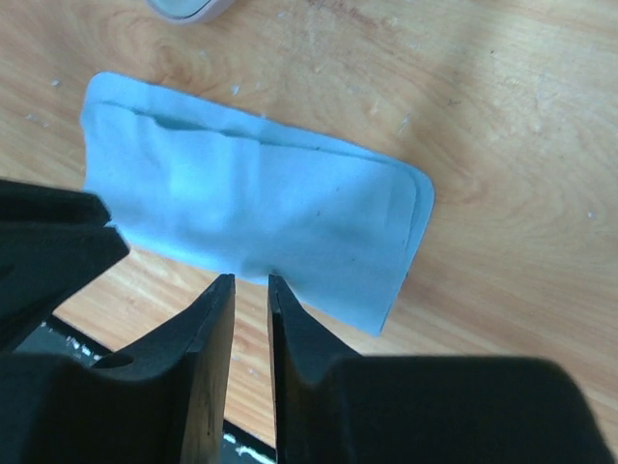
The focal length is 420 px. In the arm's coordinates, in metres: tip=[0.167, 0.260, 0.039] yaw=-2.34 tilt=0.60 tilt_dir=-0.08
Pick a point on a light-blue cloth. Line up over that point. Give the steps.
Light-blue cloth: pixel (240, 193)
Where the gripper would land: (270, 261)
Gap right in the picture ≈ -0.013 m
Gap up in the picture ≈ 0.026 m
Picture right, in the arm's axes = (cos(yaw), sin(yaw)) = (cos(-2.34), sin(-2.34)) = (-0.696, -0.718)
Picture up, in the arm's axes = (-sin(yaw), cos(yaw)) = (0.718, -0.696)
Move = gap right × picture right + gap up × picture up = -0.013 × (-0.696, -0.718) + 0.026 × (0.718, -0.696) = (0.028, -0.009) m
New position = tip + move = (0.167, 0.260) + (0.028, -0.009) = (0.195, 0.251) m
Distance to move = √(0.028² + (-0.009)²) = 0.029 m
Lined up to begin with (within 0.02 m)? 0.029 ≥ 0.02, so no
